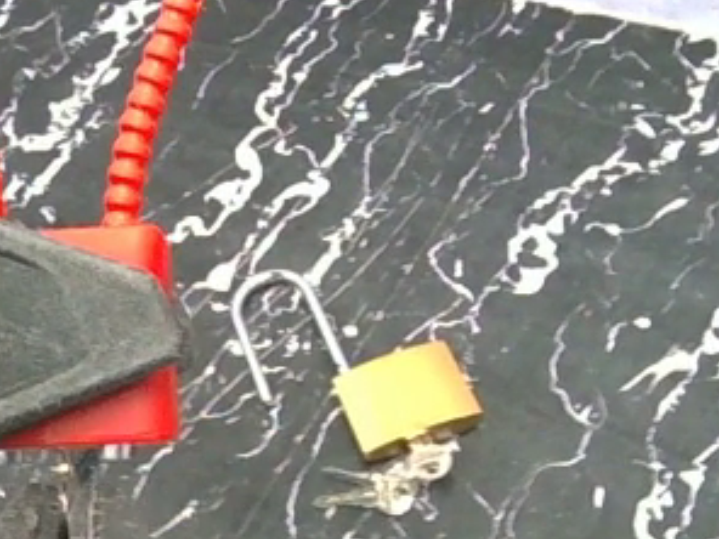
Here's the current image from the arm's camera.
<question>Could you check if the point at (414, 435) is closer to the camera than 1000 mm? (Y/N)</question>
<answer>Y</answer>
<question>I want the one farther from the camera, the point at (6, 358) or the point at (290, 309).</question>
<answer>point at (290, 309)</answer>
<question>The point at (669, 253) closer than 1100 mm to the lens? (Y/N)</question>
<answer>Y</answer>
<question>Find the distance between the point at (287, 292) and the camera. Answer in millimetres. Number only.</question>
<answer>567</answer>
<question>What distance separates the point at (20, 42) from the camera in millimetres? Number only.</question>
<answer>720</answer>
